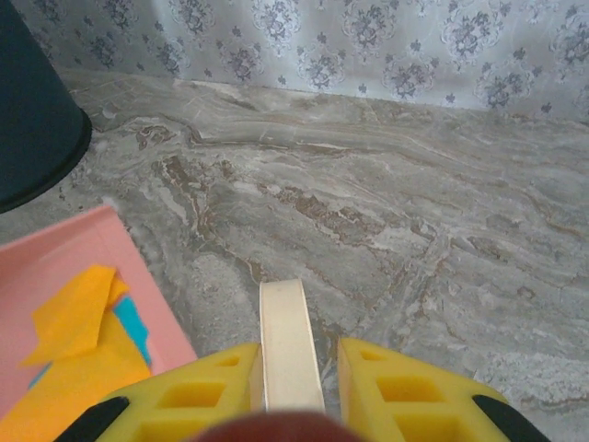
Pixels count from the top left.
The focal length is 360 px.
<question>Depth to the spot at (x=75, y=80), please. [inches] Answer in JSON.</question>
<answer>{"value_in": 22.7}</answer>
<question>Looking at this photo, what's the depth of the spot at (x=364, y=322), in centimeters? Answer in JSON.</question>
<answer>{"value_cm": 31.0}</answer>
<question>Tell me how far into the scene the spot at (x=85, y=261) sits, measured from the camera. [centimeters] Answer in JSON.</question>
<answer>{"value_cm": 23.4}</answer>
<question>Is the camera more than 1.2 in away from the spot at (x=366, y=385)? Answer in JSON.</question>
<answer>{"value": true}</answer>
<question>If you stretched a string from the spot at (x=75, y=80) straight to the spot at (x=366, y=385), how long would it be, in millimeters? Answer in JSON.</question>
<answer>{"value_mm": 679}</answer>
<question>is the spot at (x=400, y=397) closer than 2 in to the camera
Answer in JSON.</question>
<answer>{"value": false}</answer>
